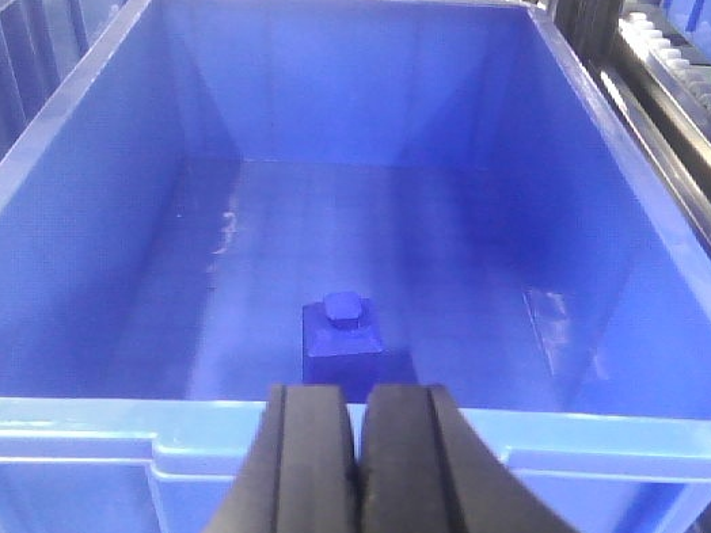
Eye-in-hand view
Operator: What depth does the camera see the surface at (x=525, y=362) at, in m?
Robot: 0.474 m
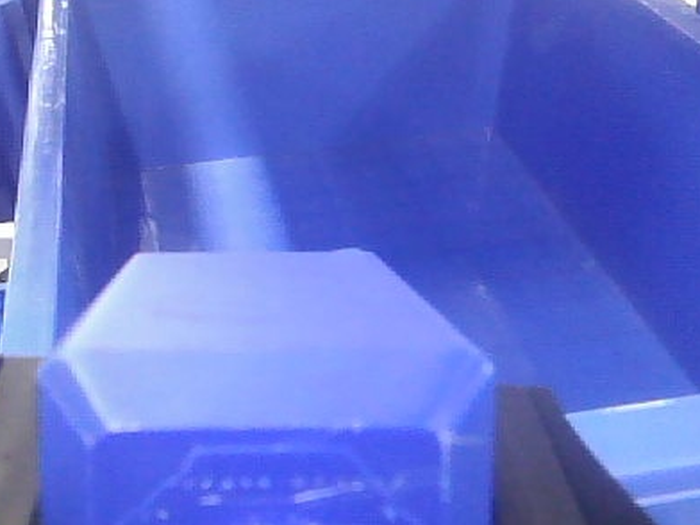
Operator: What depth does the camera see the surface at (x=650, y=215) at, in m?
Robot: 0.534 m
